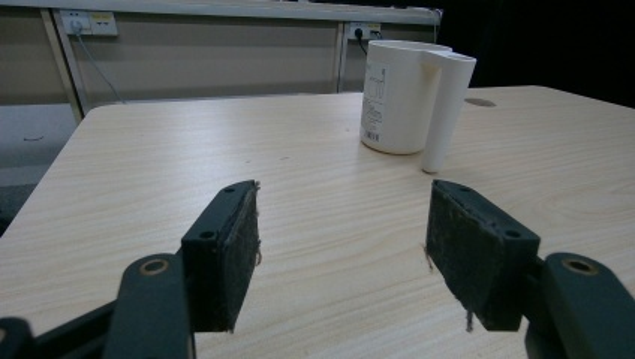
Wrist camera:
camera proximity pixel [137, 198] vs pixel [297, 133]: Pixel [137, 198]
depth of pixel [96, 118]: 36.8 cm
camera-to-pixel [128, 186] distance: 24.7 cm
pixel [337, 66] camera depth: 165.5 cm
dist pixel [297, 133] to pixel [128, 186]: 17.7 cm
